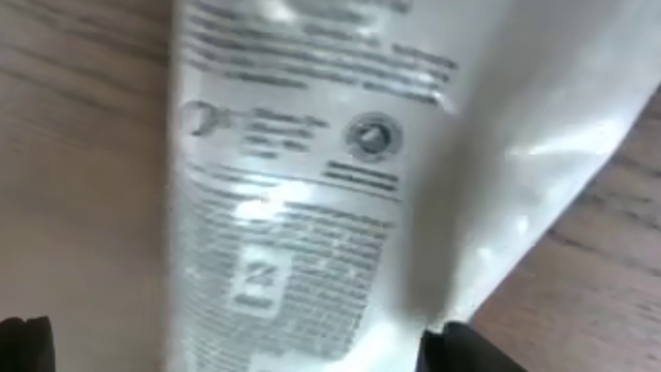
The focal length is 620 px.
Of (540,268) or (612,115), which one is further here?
(540,268)

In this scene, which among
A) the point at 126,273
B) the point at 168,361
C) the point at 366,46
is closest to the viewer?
the point at 366,46

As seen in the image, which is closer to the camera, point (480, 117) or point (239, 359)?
point (480, 117)

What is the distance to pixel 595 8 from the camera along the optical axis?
0.237 ft

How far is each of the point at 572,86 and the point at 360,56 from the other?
0.026 metres

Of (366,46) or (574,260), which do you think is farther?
(574,260)

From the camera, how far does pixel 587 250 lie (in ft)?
0.417

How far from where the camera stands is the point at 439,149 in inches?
3.54

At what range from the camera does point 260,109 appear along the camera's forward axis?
0.286 ft

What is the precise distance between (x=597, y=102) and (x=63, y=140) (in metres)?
0.131

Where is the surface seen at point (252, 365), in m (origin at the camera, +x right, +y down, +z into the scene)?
(-0.014, 0.031, 0.109)

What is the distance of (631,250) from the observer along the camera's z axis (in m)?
0.124

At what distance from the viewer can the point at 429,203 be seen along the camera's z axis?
9.5 centimetres

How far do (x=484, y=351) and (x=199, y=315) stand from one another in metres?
0.047

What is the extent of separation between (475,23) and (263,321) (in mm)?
58

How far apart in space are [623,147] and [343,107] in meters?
0.053

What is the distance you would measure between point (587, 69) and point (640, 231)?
0.054m

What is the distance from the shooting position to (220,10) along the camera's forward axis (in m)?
0.079

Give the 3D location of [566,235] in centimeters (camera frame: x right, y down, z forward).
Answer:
(4.4, 0.9, 12.7)

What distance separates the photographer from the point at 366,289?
0.101 meters

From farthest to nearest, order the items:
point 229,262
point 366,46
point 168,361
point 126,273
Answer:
point 126,273
point 168,361
point 229,262
point 366,46

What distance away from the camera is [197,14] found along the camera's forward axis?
0.262 feet

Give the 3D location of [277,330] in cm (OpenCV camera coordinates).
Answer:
(-0.9, 2.4, 10.6)
